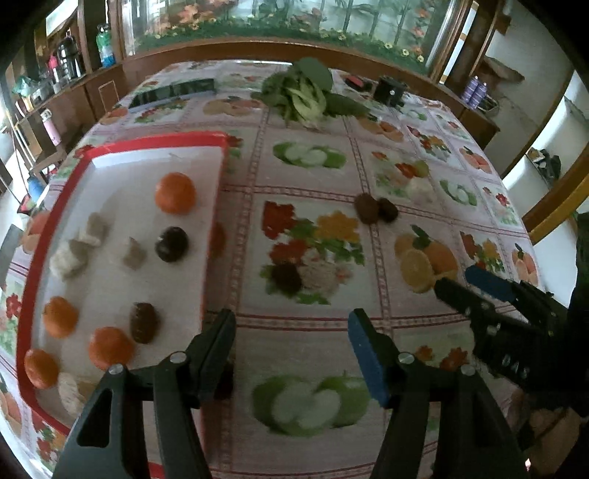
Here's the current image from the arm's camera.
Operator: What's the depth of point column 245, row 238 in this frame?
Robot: 18.1cm
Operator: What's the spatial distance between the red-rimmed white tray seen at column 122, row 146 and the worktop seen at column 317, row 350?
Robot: 29.1cm
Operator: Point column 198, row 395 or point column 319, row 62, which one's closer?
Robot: Point column 198, row 395
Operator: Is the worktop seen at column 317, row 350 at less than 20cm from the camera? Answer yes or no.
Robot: Yes
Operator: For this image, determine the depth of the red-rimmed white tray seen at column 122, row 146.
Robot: 18.6cm
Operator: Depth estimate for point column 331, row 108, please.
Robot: 30.0cm
